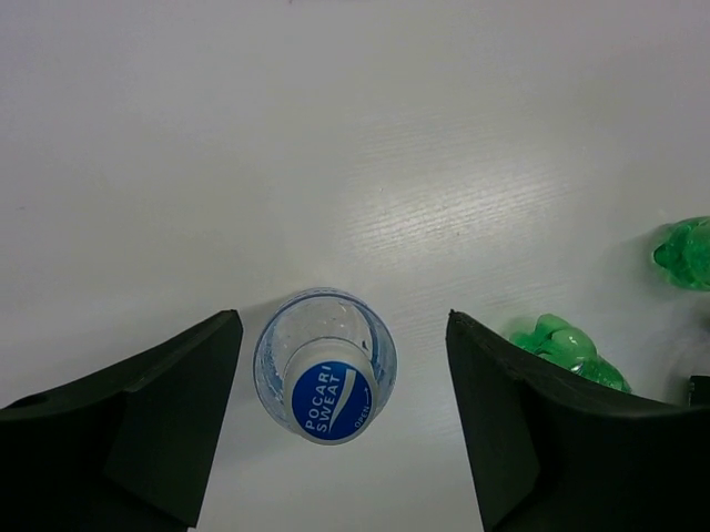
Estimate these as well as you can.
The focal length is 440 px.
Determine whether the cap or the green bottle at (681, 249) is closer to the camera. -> The cap
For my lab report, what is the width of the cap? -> Approx. 2.8 cm
